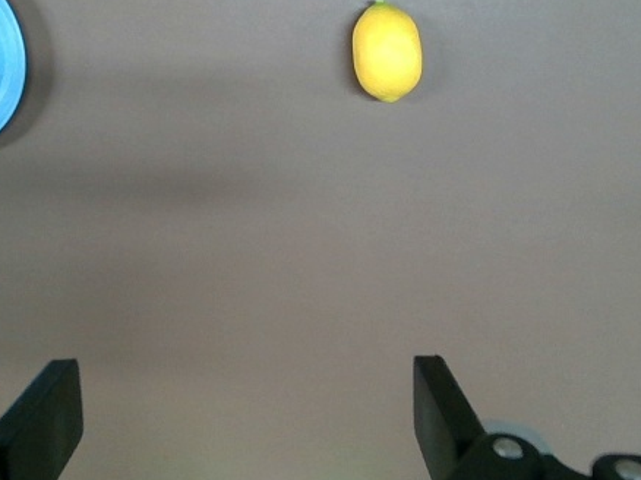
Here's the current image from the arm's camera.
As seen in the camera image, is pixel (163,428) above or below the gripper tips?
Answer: below
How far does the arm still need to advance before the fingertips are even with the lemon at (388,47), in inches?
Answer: around 13.3 in
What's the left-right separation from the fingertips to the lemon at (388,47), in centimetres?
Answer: 10.2 cm to the right
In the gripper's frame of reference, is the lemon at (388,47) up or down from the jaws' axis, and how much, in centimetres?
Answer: 11.7 cm up
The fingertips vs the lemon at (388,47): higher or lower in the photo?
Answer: lower
